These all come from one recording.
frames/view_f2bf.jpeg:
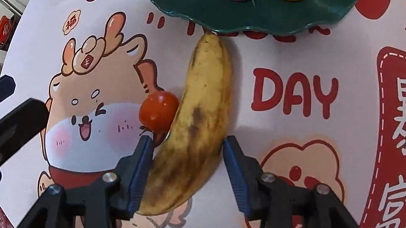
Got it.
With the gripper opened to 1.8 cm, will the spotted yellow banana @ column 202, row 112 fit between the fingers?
No.
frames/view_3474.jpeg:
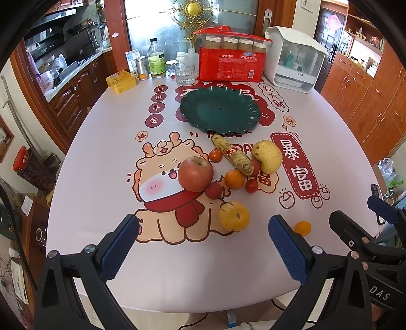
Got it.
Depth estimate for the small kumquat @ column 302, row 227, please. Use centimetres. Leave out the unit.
24.6
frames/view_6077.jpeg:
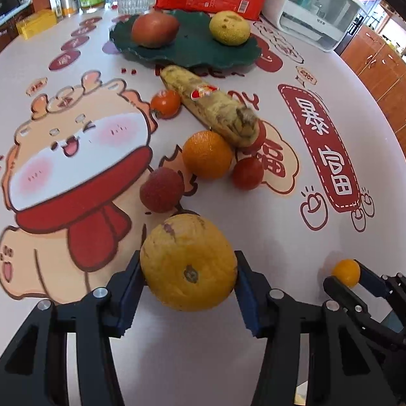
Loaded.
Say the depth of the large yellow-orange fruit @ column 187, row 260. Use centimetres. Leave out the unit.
8.7
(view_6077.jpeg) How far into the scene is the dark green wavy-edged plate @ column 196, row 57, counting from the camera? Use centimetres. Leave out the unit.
21.9
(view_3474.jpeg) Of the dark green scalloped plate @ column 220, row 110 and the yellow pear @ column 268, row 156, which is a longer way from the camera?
dark green scalloped plate
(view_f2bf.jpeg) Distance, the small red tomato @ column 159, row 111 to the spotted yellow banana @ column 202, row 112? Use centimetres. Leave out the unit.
3.3
